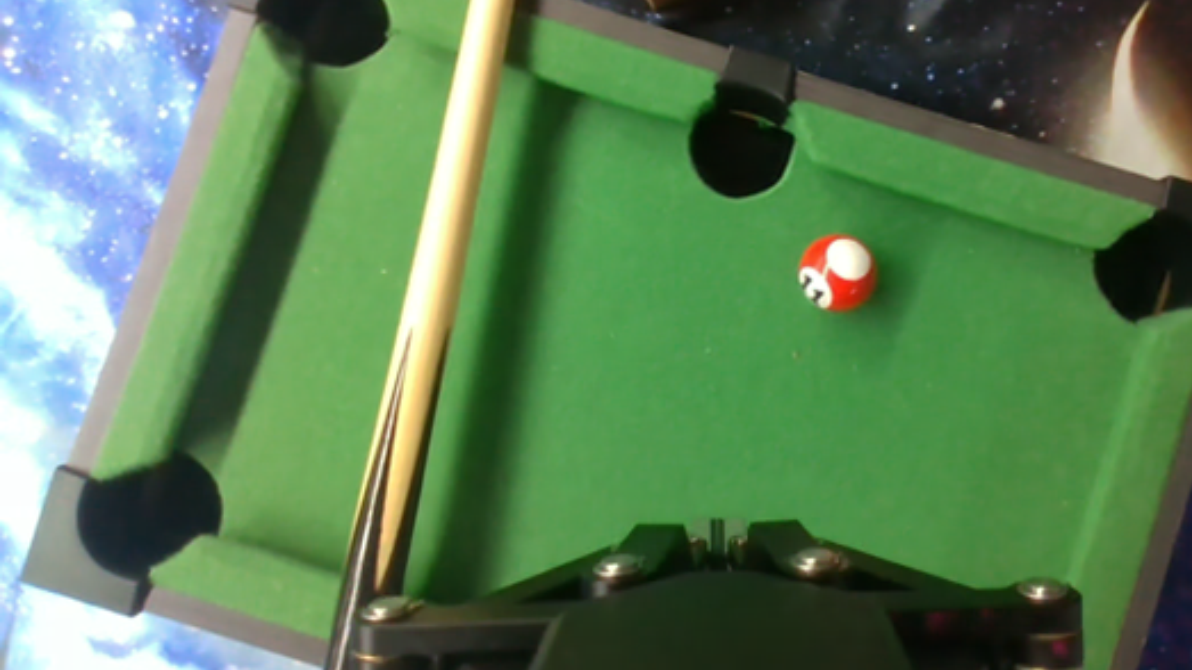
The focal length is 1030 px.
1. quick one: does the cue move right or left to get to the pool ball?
right
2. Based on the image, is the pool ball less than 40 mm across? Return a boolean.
True
